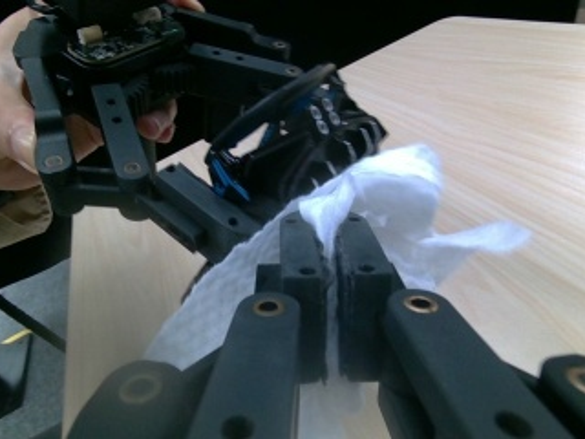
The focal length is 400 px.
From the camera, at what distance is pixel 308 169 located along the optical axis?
0.119 metres

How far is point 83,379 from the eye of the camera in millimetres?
268

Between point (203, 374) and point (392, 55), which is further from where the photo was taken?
point (392, 55)

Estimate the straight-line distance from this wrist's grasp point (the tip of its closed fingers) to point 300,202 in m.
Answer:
0.013

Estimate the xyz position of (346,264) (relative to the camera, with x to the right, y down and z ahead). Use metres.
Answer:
(0.011, 0.009, 0.080)

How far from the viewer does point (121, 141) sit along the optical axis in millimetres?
126

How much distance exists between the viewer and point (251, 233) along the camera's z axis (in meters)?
0.104

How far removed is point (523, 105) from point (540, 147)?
0.071m

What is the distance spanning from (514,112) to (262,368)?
0.374m

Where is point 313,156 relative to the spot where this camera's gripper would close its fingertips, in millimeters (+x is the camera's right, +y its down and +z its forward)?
(0, -25, 8)

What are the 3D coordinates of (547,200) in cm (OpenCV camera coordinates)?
(16.7, -1.3, 26.2)

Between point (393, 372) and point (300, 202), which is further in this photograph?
point (300, 202)

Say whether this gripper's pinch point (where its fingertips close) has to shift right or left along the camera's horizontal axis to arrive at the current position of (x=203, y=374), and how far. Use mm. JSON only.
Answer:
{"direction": "left", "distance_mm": 20}

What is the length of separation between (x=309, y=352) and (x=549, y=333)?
0.174m

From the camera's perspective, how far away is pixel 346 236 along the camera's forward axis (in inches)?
3.56

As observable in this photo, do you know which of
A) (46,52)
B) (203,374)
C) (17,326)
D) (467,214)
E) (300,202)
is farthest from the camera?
(17,326)

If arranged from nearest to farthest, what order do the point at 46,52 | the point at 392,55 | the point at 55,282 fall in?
the point at 46,52
the point at 392,55
the point at 55,282

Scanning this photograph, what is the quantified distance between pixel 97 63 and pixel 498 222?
243 millimetres

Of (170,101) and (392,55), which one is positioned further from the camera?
(392,55)

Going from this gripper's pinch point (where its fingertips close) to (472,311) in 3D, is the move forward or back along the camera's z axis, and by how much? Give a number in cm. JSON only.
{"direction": "forward", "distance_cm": 10.5}

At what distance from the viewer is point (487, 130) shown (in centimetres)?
34.2

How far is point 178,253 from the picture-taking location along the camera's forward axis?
34.9 centimetres

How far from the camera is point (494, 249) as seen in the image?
23.4 cm

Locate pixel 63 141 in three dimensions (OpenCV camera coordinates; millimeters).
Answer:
(-72, -24, 122)

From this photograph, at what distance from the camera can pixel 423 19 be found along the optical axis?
0.956 meters

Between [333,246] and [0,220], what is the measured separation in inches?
8.57

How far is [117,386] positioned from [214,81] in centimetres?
14.6
